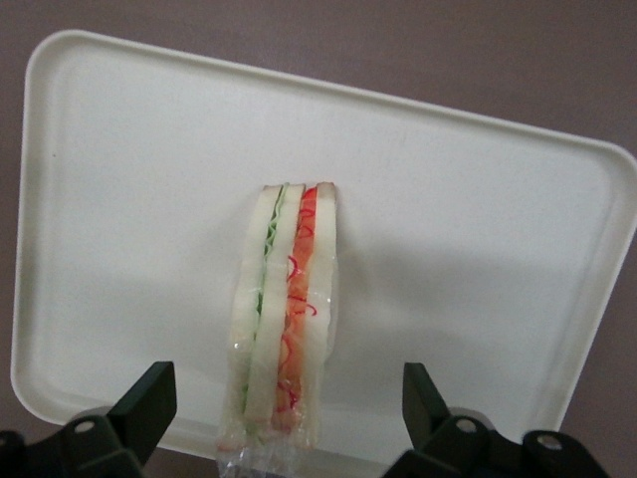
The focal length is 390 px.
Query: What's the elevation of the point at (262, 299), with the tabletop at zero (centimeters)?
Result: About 6.8 centimeters
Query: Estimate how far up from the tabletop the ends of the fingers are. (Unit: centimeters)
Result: About 9.8 centimeters
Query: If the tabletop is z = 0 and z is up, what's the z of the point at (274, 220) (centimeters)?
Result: About 3.1 centimeters
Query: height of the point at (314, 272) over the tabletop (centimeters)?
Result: About 5.4 centimeters
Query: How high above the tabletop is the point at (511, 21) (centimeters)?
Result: About 0.0 centimeters
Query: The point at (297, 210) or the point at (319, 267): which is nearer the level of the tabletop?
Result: The point at (297, 210)
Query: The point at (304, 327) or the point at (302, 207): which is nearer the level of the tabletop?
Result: The point at (302, 207)
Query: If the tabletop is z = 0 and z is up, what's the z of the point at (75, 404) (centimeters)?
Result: About 0.0 centimeters
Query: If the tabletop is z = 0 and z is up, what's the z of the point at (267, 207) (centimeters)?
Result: About 1.9 centimeters
